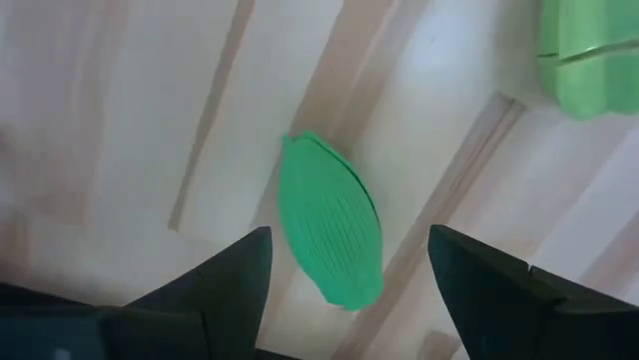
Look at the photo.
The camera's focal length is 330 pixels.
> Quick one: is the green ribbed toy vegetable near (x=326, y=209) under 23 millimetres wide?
no
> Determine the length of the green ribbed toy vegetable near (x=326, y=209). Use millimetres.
90 millimetres
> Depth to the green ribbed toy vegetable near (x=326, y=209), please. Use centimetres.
15.1 centimetres
